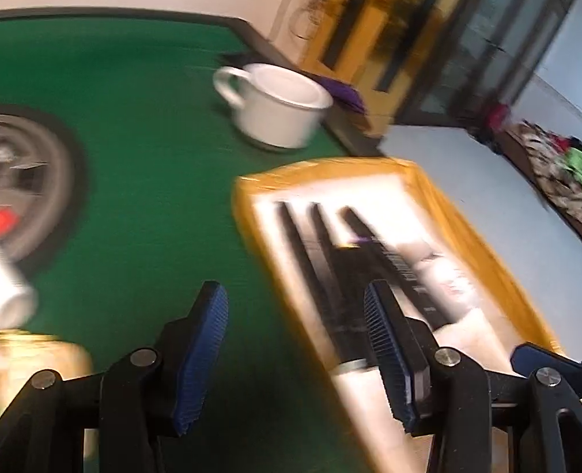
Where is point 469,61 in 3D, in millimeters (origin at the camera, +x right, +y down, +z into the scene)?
(1497, -1420, 2431)

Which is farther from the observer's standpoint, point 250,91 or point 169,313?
point 250,91

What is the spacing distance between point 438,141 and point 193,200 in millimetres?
2854

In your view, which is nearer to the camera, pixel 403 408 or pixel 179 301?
pixel 403 408

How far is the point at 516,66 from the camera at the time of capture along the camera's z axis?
287.4 cm

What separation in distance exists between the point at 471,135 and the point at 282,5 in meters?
2.750

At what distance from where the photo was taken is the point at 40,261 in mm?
185

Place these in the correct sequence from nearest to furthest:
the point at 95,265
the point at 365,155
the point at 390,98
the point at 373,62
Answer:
the point at 95,265, the point at 365,155, the point at 373,62, the point at 390,98

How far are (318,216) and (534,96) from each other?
4410mm

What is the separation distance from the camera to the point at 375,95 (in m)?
1.533

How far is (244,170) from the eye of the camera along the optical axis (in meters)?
0.319

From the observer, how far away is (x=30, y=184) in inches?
8.43

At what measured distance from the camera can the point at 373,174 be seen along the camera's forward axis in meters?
0.318

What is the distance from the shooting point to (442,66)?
2.304 meters

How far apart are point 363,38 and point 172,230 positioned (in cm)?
139.3

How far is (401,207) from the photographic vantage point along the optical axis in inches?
13.19

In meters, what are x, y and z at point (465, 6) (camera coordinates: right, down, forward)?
(1.235, -1.568, 1.880)

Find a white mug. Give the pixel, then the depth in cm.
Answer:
[274,103], 30.5 cm

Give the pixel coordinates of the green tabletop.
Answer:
[139, 117]
